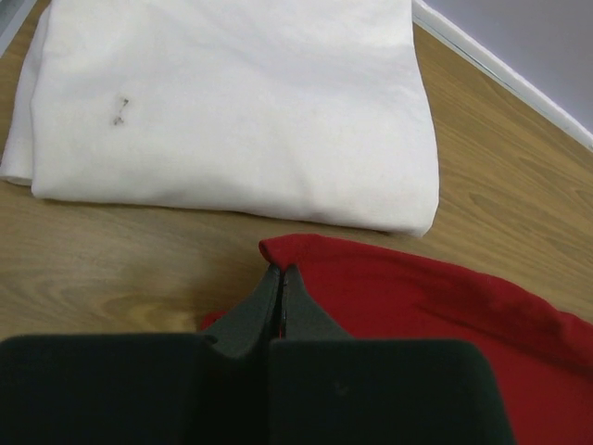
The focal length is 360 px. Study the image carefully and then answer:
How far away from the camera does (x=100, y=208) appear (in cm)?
20.6

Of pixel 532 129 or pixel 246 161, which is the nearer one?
pixel 246 161

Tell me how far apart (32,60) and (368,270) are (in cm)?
21.8

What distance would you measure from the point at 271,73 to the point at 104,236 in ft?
0.453

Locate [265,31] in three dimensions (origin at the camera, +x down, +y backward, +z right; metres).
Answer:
(-0.129, -0.239, -0.022)

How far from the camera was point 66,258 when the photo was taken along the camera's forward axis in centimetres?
19.5

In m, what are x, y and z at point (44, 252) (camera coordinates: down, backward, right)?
(0.014, -0.192, -0.136)

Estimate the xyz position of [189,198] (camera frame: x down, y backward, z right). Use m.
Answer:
(-0.016, -0.206, -0.062)

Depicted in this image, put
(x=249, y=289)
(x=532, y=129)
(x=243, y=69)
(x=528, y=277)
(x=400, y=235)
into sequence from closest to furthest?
1. (x=243, y=69)
2. (x=249, y=289)
3. (x=400, y=235)
4. (x=528, y=277)
5. (x=532, y=129)

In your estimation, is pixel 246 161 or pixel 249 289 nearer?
pixel 246 161

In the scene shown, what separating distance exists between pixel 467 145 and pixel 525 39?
0.134m

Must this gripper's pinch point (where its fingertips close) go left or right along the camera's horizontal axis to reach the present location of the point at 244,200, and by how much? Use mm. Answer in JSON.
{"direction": "left", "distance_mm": 26}

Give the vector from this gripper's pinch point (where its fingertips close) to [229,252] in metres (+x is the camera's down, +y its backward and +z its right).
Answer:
(-0.002, -0.084, -0.038)

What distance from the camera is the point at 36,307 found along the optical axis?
18.7cm

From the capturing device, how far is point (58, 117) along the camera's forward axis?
0.568 feet

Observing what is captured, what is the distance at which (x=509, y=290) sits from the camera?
0.241m

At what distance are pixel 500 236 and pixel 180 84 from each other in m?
0.310

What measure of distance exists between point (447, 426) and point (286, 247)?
0.414 ft

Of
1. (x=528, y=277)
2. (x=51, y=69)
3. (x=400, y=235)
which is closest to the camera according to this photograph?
(x=51, y=69)

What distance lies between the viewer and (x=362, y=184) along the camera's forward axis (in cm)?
23.6

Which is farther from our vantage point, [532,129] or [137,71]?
[532,129]

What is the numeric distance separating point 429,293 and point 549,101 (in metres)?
0.325

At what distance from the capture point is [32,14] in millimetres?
212

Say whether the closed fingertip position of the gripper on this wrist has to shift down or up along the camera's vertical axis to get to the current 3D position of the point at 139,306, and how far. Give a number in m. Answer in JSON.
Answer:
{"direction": "down", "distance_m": 0.027}

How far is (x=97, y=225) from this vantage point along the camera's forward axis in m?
0.204

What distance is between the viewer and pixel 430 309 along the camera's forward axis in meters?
0.267

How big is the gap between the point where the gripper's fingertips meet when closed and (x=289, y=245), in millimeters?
14
